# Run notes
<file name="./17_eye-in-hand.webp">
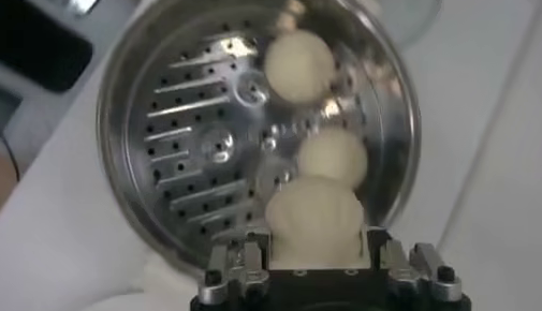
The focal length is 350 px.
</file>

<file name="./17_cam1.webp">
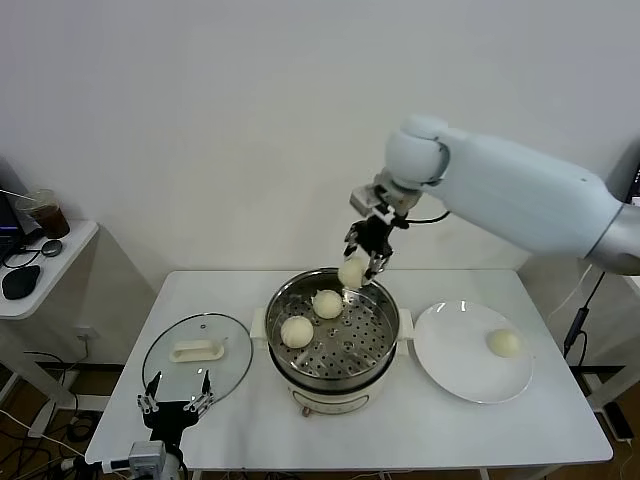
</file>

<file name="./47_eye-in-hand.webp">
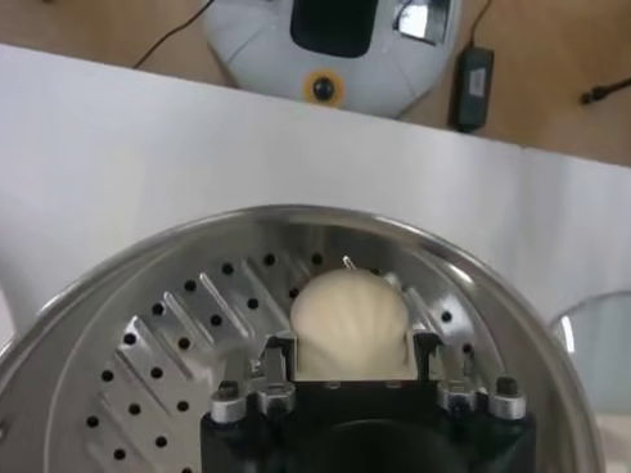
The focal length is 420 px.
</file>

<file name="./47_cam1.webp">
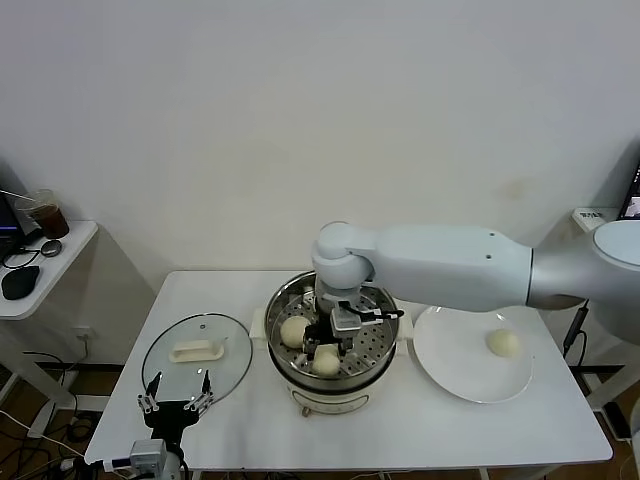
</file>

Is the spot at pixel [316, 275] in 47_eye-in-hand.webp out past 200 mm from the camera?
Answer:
yes
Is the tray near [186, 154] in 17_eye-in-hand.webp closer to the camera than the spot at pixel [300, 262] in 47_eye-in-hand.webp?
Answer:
no
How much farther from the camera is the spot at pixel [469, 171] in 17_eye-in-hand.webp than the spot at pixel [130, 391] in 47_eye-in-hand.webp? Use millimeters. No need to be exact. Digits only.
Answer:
336
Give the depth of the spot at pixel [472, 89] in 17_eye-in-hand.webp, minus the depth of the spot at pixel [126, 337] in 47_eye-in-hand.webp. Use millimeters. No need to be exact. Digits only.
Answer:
353
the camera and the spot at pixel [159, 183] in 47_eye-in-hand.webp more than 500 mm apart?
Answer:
no
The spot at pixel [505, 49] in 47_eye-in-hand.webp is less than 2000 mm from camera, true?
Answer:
yes
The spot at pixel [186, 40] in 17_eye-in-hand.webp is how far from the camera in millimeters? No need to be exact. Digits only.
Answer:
387
